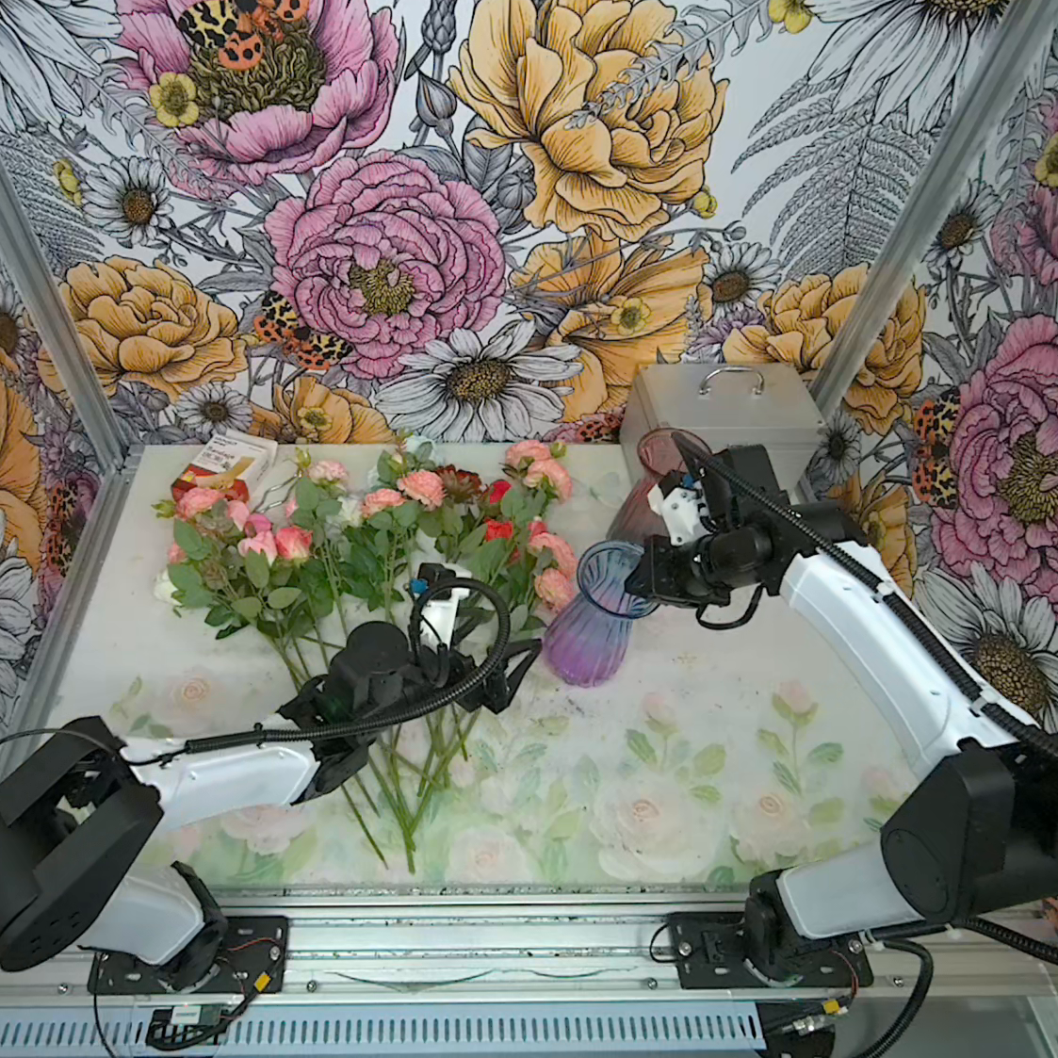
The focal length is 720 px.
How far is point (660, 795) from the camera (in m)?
0.863
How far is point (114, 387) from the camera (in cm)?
118.0
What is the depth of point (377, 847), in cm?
82.7
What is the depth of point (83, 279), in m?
1.027
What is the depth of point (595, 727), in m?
0.924
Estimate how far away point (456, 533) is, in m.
1.071
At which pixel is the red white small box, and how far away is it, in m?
(233, 462), 1.167 m
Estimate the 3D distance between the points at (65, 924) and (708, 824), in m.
0.694
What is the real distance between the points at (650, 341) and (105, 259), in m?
0.813
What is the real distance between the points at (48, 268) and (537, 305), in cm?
70.3
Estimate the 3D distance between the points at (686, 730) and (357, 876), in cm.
43.8
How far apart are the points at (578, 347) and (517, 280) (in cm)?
15.6
